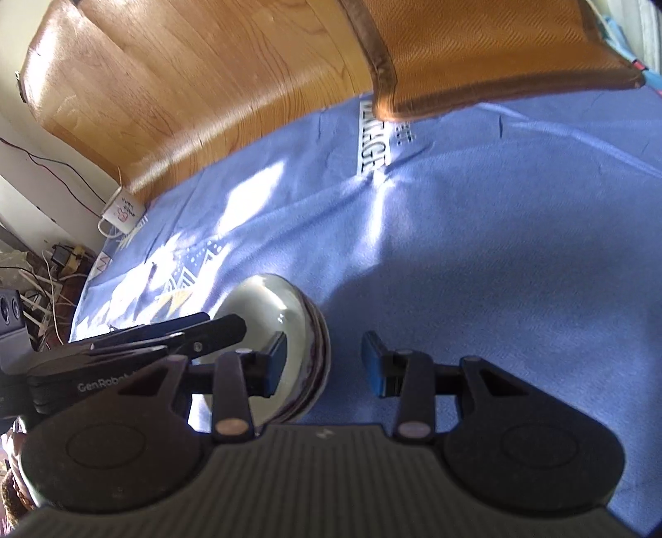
Range to the spot at pixel (354, 265) in centimeters? Tell me briefly.
About 22.5 centimeters from the camera.

Roughly how far is the spot at pixel (444, 299) from the spot at pixel (343, 393) in the actual scene in centimeters? Tell me briefly.
8.5 centimeters or so.

Give me the range from the camera to the spot at pixel (333, 278). In centimeters, please. Tell me briefly.
Approximately 23.0 centimeters.

Tell me the distance from the viewpoint to the spot at pixel (585, 246). In centimeters, please. Tell me briefly.
Approximately 14.0 centimeters.

checking depth order, the spot at pixel (442, 335) or the spot at pixel (504, 29) nearer the camera? Tell me briefly.
Going with the spot at pixel (442, 335).

Give me the depth of the spot at pixel (343, 393). In centimeters, please. Tell me briefly.
Close to 18.0 centimeters.

The spot at pixel (444, 299) — depth in centimeters? Tell me briefly.
Roughly 17.8 centimeters from the viewpoint.

In the actual world, the spot at pixel (354, 265) is how far from the spot at pixel (504, 29) in centimeters? Tell me briefly.
Estimated: 39.9 centimeters.

